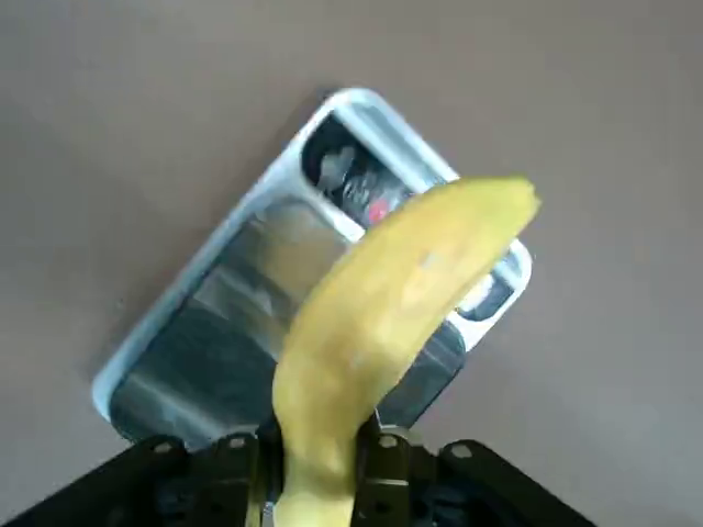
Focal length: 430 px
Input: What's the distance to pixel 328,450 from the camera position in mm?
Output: ~119 mm
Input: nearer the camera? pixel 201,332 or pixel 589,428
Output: pixel 201,332
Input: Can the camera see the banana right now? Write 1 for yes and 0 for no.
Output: 1
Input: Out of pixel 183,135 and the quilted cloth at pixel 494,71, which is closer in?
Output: not in frame
